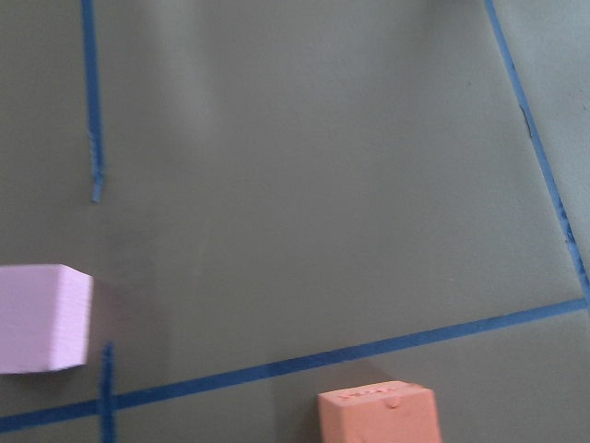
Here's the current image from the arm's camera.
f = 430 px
range to pixel column 505, row 351 ... 35 centimetres
range to pixel column 242, row 421 ... 30 centimetres
range to pixel column 252, row 361 ... 31 centimetres
range to pixel column 325, row 292 ... 33 centimetres
range to pixel column 369, row 245 ... 35 centimetres
range to pixel column 29, row 39 ... 34 centimetres
